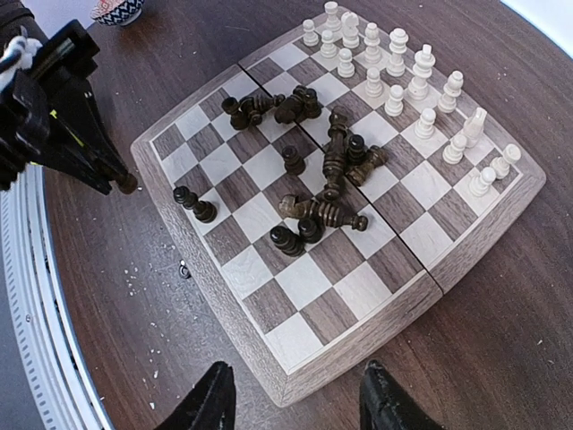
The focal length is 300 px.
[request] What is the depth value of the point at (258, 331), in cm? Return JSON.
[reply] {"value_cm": 20.6}
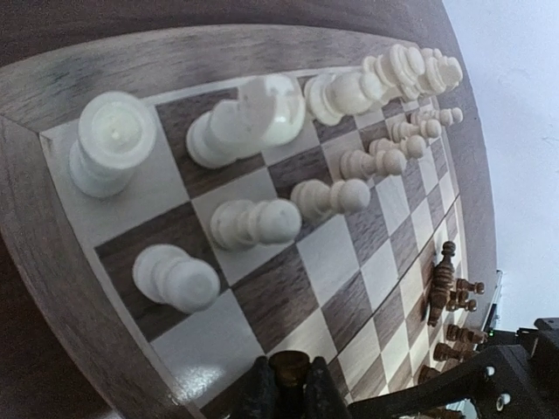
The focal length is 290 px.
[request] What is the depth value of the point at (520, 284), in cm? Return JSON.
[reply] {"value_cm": 57.6}
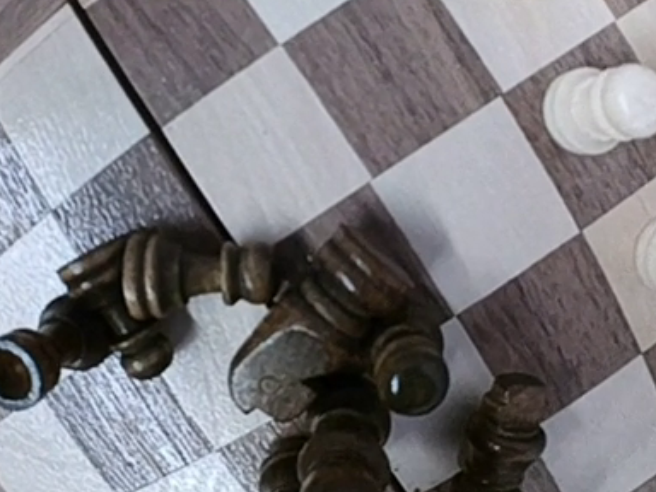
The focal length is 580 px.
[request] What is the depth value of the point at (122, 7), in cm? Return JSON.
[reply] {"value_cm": 10.4}
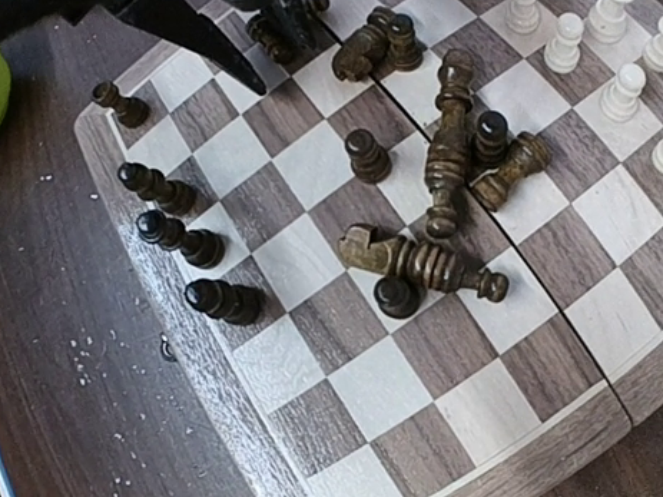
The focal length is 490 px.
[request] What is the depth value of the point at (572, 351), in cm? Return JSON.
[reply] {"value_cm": 16.3}
